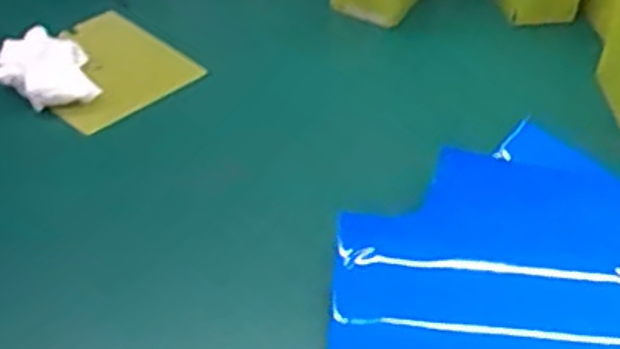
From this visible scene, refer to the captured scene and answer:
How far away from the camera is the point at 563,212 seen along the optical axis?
68.0 cm

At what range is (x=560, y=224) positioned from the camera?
67.1cm

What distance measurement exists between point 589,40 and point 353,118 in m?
0.257

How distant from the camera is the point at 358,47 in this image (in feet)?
2.980

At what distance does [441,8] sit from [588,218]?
0.338m

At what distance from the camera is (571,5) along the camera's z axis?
908mm

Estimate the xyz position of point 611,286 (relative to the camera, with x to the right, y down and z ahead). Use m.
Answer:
(0.194, 0.072, 0.570)

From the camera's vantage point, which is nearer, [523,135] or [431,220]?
[431,220]

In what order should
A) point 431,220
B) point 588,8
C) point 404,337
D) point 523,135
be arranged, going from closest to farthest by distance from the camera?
1. point 404,337
2. point 431,220
3. point 523,135
4. point 588,8

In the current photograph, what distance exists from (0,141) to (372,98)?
35.6cm

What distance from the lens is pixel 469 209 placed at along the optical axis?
2.201ft

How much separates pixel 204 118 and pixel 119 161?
0.086 meters

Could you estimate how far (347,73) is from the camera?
90.7cm

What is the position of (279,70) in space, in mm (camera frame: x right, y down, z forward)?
(-29, -100, 867)

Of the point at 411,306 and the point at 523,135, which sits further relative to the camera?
the point at 523,135

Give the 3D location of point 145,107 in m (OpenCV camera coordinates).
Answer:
(-0.143, -0.059, 0.796)

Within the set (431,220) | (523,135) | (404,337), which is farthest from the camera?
(523,135)

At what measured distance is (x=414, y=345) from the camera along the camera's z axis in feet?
1.781

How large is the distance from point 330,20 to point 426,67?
110mm

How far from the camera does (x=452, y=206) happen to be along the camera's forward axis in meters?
0.669

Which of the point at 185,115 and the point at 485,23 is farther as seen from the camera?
the point at 485,23

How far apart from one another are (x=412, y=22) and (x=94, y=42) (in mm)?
318

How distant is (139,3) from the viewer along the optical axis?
883 millimetres
